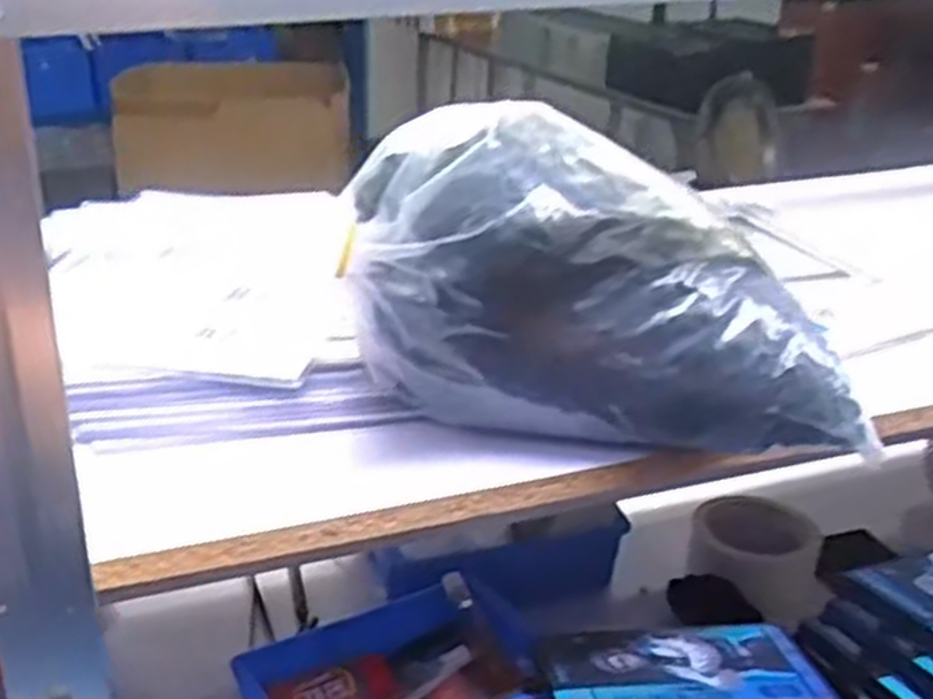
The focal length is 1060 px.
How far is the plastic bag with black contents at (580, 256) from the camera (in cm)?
49.1
